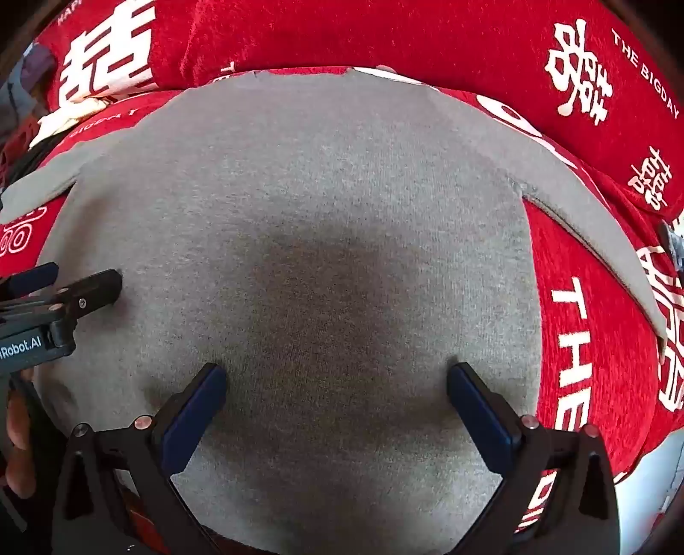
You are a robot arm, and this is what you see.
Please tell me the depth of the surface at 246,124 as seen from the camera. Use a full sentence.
The range from the camera to the surface at 246,124 is 6.8 in.

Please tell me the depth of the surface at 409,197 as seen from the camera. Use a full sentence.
The range from the camera to the surface at 409,197 is 5.4 in.

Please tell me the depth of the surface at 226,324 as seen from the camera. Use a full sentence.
The range from the camera to the surface at 226,324 is 4.2 in.

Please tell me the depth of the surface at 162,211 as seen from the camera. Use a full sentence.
The range from the camera to the surface at 162,211 is 5.3 in.

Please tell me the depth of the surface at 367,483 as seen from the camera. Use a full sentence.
The range from the camera to the surface at 367,483 is 3.3 in.

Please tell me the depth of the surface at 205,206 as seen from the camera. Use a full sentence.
The range from the camera to the surface at 205,206 is 5.2 in.

